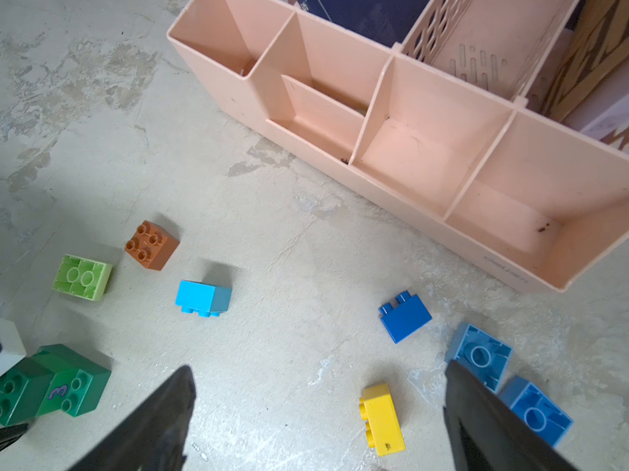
Prompt: If the end effector wanted to touch the dark green brick near (11, 394), how should it shift along each of its own axes?
Response: 22.4 cm to the left, 10.5 cm down, 7.0 cm forward

Prompt: From the fingertips, how far forward (along the gripper axis) is the yellow brick near (382, 417)?
Response: 5.7 cm

Prompt: The gripper should point straight at the yellow brick near (382, 417). How far must it move in each in-plane direction?
Response: 4.1 cm to the right, 10.5 cm down

